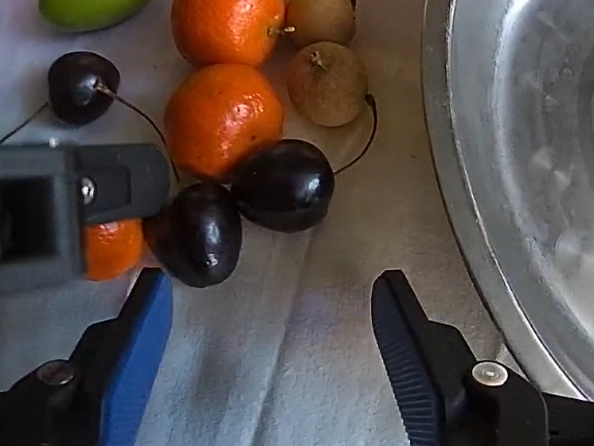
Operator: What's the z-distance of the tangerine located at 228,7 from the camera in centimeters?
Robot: About 14.6 centimetres.
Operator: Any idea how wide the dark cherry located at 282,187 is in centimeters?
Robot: About 2.8 centimetres.
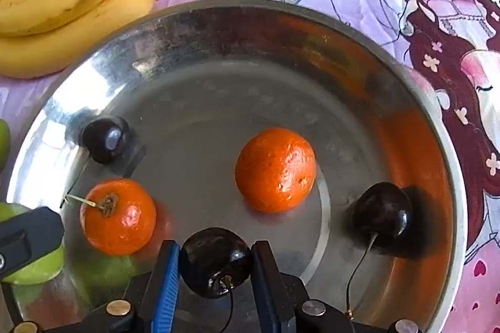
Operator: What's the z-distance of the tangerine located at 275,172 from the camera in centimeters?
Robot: About 12.3 centimetres.
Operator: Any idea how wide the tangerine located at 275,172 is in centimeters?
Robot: About 3.5 centimetres.
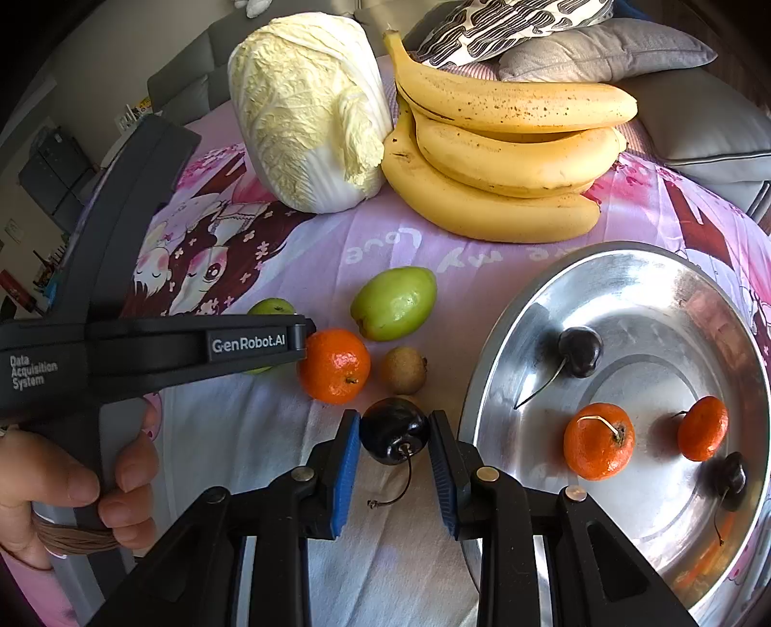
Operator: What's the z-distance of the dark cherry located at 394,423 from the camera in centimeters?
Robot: About 10.8 centimetres.
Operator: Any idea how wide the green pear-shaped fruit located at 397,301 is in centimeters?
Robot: About 4.8 centimetres.
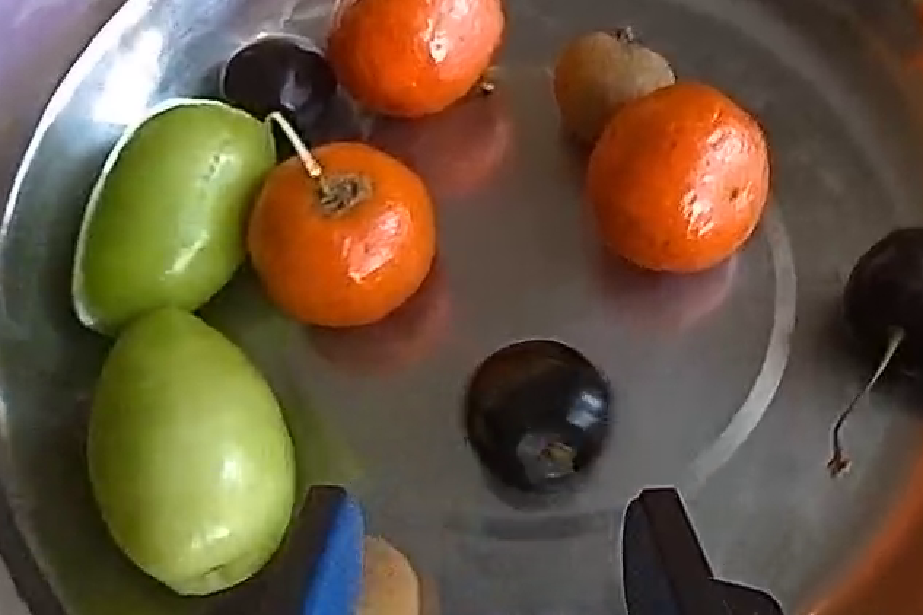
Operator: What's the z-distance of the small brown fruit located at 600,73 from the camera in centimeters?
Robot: About 18.4 centimetres.
